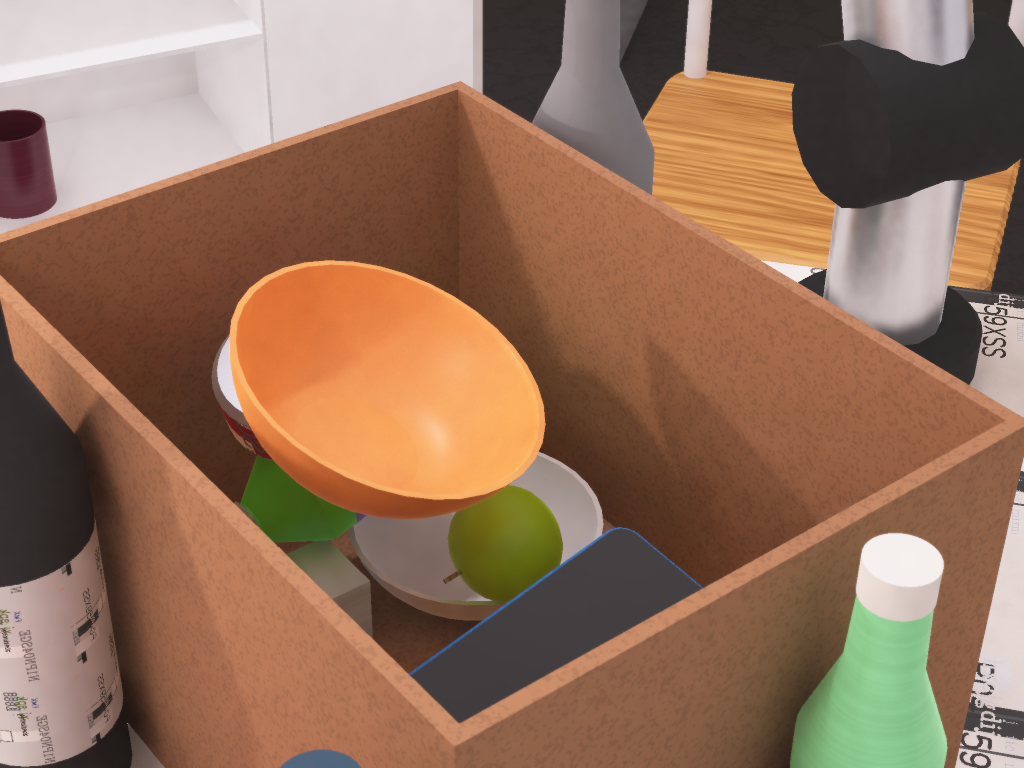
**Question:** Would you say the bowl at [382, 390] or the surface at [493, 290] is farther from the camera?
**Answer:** the surface at [493, 290]

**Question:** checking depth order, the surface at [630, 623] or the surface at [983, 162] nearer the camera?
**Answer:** the surface at [630, 623]

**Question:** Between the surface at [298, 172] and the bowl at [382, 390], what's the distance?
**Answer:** 5.5 inches

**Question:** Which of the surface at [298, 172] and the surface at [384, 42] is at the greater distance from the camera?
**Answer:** the surface at [384, 42]

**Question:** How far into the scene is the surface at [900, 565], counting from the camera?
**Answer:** 26.3 inches

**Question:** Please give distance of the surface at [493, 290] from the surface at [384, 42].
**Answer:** 35.4 inches

